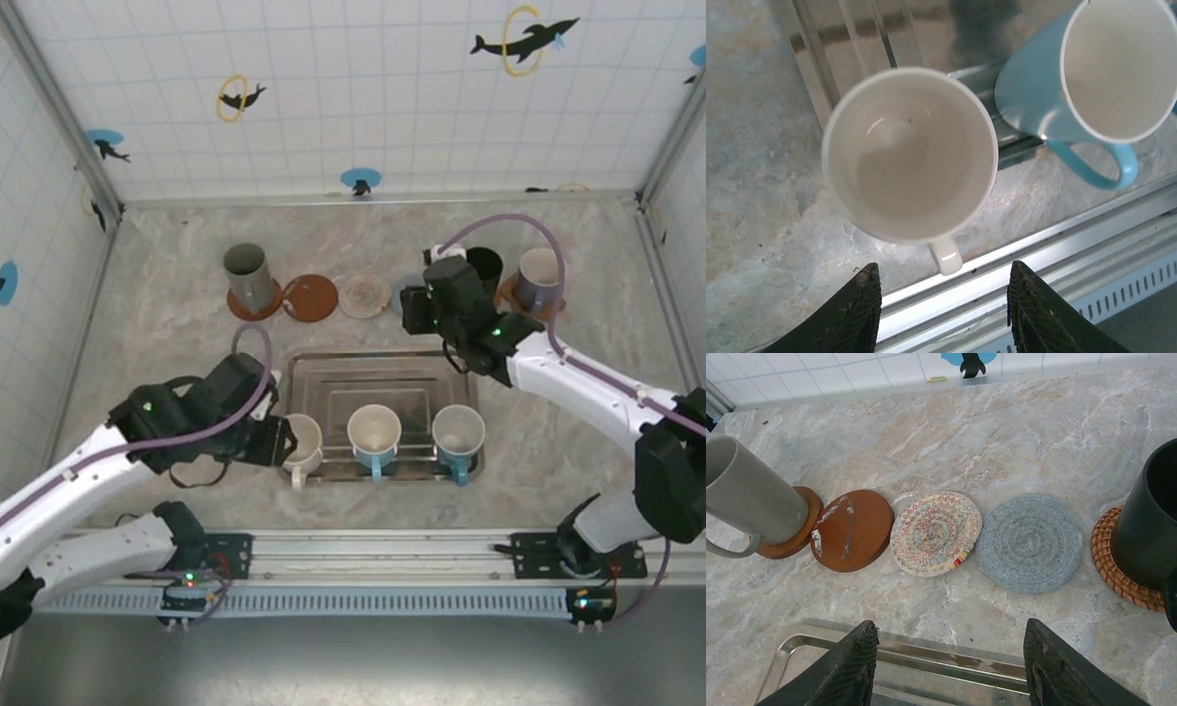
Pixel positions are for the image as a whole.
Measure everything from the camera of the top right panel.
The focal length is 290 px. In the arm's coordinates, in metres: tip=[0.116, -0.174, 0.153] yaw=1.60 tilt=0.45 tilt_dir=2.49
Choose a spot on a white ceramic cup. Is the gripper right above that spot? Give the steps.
White ceramic cup: at (909, 154)
Going straight down, the gripper lands at: (915, 233)
Error right in the image ≈ 0.015 m, after correcting for the viewing angle (in raw pixels, the point is left of the landing spot)
Error up in the image ≈ 0.033 m
Image right, in the arm's axes = (cos(yaw), sin(yaw)) = (cos(1.60), sin(1.60)) = (-0.029, 1.000)
Image up, in the arm's axes = (-sin(yaw), cos(yaw)) = (-1.000, -0.029)
Move = error right · image right + error up · image up = 0.015 · (-0.029, 1.000) + 0.033 · (-1.000, -0.029) = (-0.033, 0.014) m
Target = tip + move = (0.116, -0.174) + (-0.033, 0.014) = (0.083, -0.160) m
Length of the move = √((-0.033)² + 0.014²) = 0.036 m
Lined up (within 0.02 m)? 0.036 ≥ 0.02, so no
